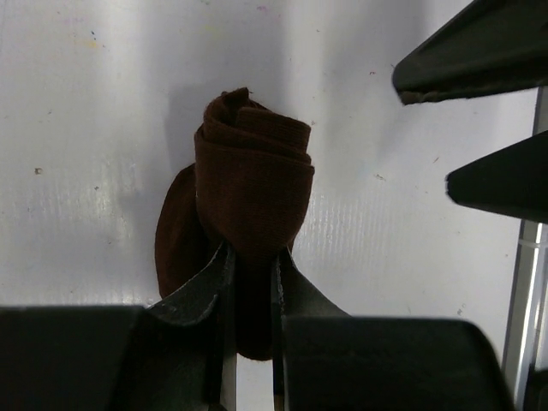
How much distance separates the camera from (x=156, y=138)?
0.149 meters

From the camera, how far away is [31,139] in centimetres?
13.5

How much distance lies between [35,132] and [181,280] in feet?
0.278

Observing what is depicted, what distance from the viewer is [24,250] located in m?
0.140

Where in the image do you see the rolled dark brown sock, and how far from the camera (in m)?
(253,188), 0.121 m

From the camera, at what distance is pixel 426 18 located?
180 millimetres

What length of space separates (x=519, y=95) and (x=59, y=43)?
0.252 m

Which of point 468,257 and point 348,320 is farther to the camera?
point 468,257

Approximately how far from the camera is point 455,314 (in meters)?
0.221

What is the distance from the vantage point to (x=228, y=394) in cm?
9.0

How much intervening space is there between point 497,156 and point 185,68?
5.12 inches

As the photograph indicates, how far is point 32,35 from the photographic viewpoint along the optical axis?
13.0 centimetres

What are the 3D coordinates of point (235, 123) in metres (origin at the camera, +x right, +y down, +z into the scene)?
(-0.014, -0.032, 0.126)

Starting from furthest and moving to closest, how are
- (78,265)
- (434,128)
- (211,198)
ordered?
1. (434,128)
2. (78,265)
3. (211,198)

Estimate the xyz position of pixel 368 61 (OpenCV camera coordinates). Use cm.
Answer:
(5.0, -7.7, 17.4)

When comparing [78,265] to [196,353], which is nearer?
[196,353]

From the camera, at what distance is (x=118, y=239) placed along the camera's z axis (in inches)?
5.94

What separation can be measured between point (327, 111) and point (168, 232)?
0.322ft
